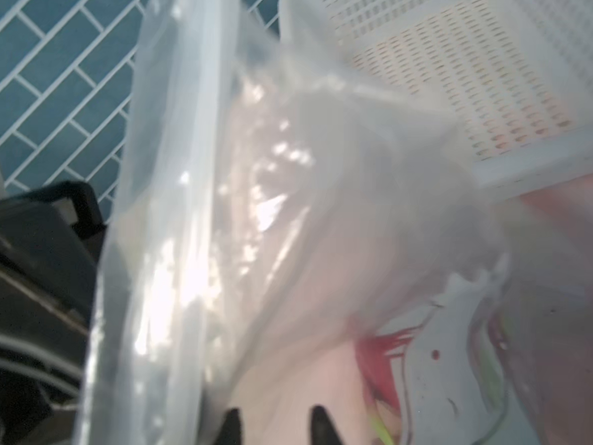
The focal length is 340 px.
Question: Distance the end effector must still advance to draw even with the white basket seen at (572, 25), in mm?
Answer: Roughly 278 millimeters ahead of the tips.

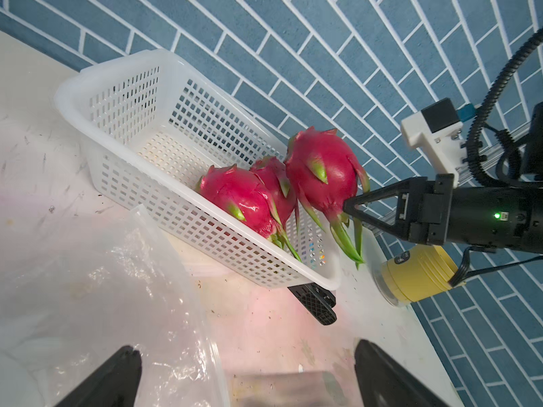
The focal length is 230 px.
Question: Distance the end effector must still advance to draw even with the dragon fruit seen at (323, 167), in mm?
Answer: Roughly 196 millimeters ahead of the tips.

